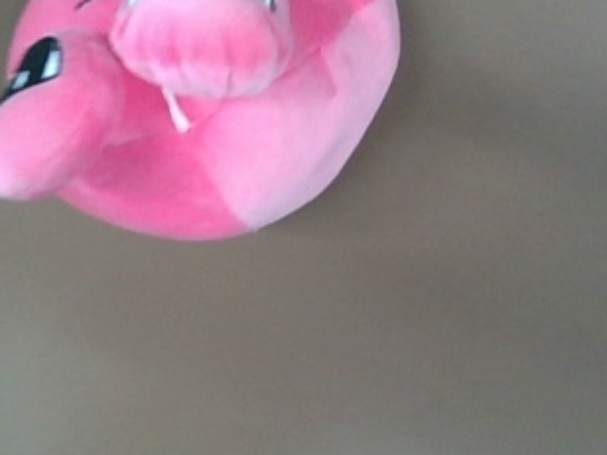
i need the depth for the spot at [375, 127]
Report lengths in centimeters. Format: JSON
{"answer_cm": 43.9}
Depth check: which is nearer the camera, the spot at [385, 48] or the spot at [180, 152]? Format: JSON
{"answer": "spot at [180, 152]"}
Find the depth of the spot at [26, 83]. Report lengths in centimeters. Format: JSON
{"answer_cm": 24.1}
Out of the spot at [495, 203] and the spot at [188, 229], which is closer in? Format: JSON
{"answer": "spot at [188, 229]"}
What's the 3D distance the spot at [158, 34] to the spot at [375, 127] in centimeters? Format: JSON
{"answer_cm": 22.8}
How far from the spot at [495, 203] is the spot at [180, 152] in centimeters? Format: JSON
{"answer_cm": 23.7}
